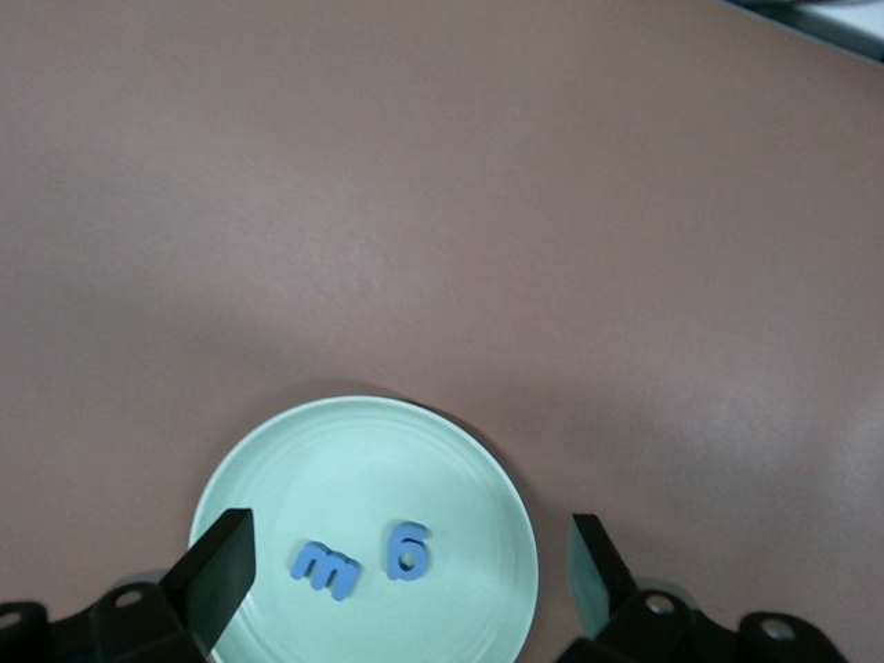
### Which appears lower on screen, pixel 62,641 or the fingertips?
pixel 62,641

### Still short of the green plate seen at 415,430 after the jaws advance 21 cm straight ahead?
nope

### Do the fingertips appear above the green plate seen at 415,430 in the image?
nope

